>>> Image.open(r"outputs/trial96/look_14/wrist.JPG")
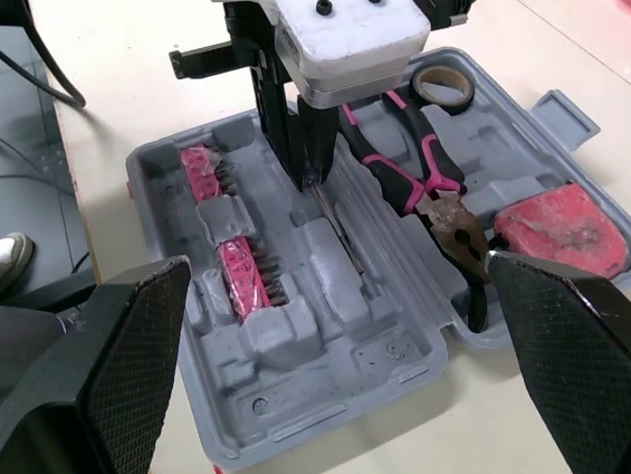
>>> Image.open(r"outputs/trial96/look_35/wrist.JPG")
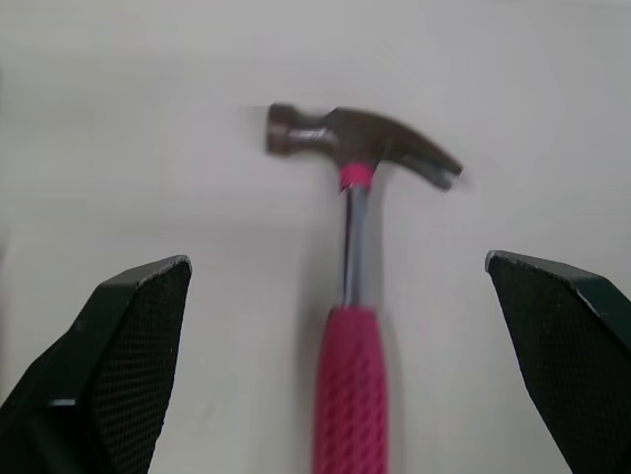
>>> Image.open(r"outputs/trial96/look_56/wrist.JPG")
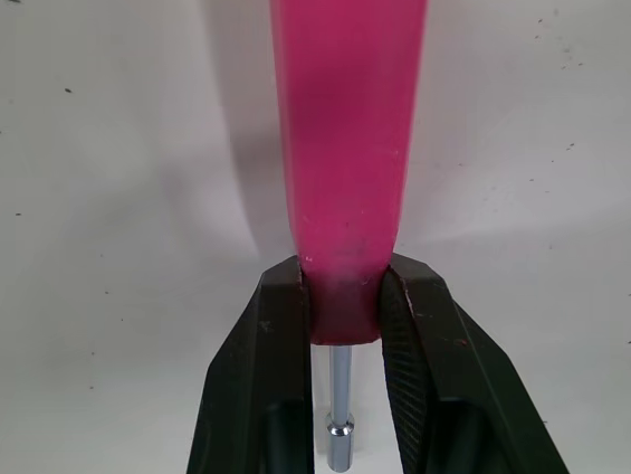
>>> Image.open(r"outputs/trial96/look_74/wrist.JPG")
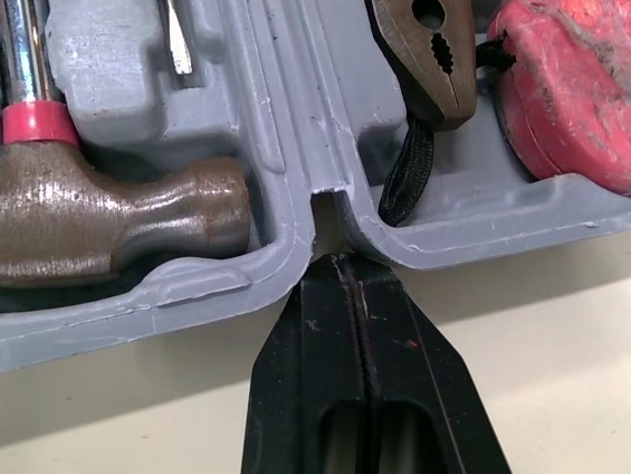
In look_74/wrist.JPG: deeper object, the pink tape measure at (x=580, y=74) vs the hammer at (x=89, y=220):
the pink tape measure
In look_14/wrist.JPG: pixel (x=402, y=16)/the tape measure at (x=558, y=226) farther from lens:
the tape measure at (x=558, y=226)
